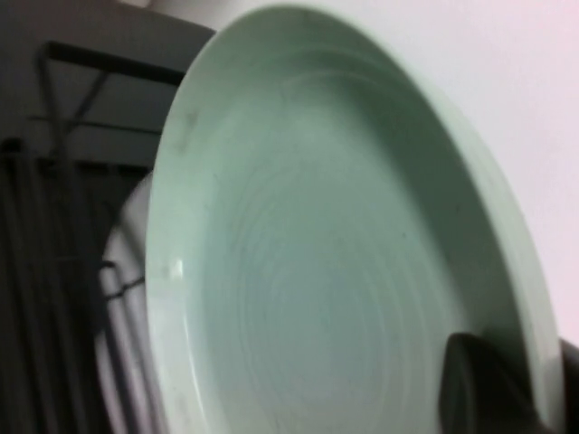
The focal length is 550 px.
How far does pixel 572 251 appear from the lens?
0.399 metres

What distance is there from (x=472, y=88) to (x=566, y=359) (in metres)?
0.375

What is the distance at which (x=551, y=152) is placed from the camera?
1.322 ft

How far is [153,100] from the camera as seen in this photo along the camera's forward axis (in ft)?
1.519

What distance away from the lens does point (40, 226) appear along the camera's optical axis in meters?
0.330

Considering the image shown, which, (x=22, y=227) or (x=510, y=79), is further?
(x=510, y=79)

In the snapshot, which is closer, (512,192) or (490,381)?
(490,381)

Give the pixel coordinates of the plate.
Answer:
(317, 271)

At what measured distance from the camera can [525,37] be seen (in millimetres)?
408

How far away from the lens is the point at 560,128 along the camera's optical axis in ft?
1.302

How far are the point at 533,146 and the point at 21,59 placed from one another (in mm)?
377

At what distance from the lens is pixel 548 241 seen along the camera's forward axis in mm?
410

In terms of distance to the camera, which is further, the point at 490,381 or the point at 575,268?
the point at 575,268

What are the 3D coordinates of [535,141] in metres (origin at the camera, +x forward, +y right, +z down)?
(0.410, 0.183, -0.065)

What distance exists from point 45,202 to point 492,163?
0.320 m

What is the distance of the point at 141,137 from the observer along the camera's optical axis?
43.7 cm

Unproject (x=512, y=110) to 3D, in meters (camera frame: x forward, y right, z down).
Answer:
(0.419, 0.170, -0.090)

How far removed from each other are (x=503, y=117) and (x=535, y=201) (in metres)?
0.068
